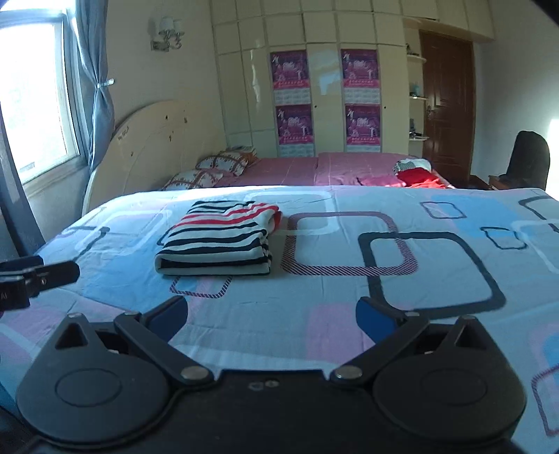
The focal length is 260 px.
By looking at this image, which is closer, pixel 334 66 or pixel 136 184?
pixel 136 184

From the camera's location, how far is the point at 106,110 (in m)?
1.01

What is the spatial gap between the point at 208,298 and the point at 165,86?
191.1cm

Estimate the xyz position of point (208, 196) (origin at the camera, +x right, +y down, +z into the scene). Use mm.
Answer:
(-221, -144, 831)

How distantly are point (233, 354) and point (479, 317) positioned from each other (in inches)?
14.41

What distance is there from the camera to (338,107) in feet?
8.08

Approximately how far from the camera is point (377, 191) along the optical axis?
2.390 ft

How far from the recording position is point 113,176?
3.911 feet

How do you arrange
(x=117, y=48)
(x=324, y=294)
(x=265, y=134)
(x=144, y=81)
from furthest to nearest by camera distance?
(x=265, y=134) → (x=144, y=81) → (x=117, y=48) → (x=324, y=294)

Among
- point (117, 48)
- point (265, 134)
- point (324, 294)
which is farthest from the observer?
point (265, 134)

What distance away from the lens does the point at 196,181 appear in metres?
1.49

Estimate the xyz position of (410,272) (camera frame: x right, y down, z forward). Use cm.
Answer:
(23.4, 5.6, 40.9)

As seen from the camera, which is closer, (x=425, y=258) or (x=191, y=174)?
(x=425, y=258)

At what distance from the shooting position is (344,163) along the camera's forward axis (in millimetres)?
1893

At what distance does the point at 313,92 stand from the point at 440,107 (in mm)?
1754

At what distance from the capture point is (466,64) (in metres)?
2.11

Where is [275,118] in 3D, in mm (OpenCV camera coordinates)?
(2, -1321, 2626)

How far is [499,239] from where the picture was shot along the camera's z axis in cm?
44.6

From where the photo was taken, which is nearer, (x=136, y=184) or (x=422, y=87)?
(x=136, y=184)

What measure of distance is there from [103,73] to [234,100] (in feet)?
6.00

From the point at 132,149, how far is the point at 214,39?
6.188ft

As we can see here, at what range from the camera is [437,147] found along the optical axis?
9.340 ft

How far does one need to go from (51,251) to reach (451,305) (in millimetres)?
993
